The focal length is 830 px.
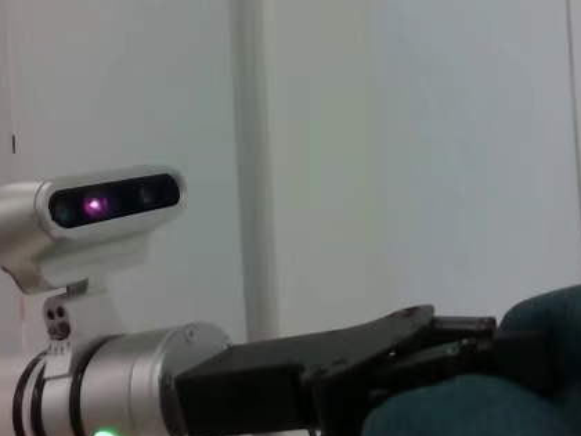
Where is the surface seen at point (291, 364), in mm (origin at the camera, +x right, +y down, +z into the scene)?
(0, 48, 278)

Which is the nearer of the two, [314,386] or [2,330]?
[314,386]

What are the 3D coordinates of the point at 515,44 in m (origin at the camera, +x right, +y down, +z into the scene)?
(0.201, -0.155, 0.738)

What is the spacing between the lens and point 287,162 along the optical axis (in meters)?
1.183

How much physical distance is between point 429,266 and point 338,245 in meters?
0.201

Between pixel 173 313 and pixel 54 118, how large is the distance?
312 mm

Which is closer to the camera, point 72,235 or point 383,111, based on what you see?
point 72,235

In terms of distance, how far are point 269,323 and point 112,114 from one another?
0.394 m

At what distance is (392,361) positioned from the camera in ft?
0.868

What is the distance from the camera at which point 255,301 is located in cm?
127.9

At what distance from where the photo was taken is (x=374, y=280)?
1002 mm

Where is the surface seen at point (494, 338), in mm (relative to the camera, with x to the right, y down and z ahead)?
(63, 37, 256)

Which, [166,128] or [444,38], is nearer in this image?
[444,38]

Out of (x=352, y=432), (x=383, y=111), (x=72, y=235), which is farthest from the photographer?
(x=383, y=111)

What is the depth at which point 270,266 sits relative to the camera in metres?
1.263

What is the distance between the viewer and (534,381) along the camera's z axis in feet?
0.794

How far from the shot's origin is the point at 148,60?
3.845 feet

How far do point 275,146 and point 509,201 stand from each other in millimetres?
503

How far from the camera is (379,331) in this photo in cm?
28.9

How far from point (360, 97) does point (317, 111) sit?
0.110 metres

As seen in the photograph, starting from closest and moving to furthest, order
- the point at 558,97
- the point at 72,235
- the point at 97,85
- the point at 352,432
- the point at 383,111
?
the point at 352,432 → the point at 72,235 → the point at 558,97 → the point at 383,111 → the point at 97,85

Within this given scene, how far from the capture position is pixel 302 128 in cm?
112.8

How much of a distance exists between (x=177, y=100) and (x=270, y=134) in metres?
0.141
